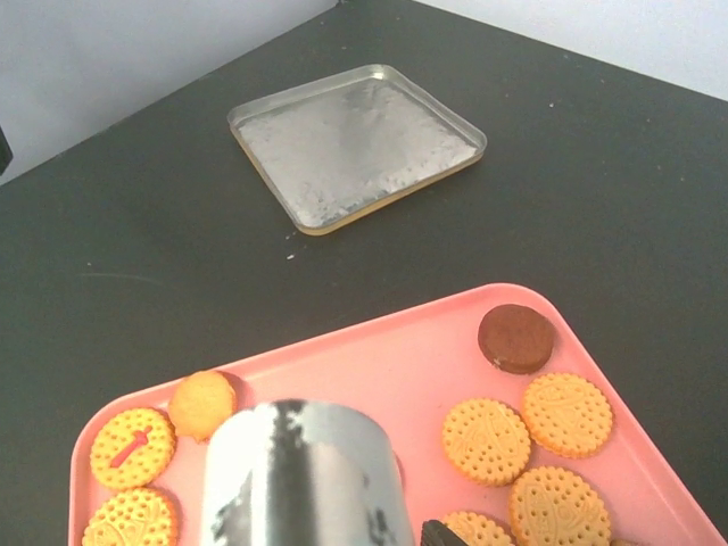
Query: The brown cookie at (516, 332): how wide? Answer in a sentence.
Result: It's about 4.3 cm across.
Query: How far from the camera would you say the brown cookie at (516, 332) is? Answer in a sentence.
Result: It's about 29.9 cm away.
Query: Along the viewing direction, how far away is the pink tray at (372, 366)? Tell me briefly.
Result: Approximately 31.0 cm.
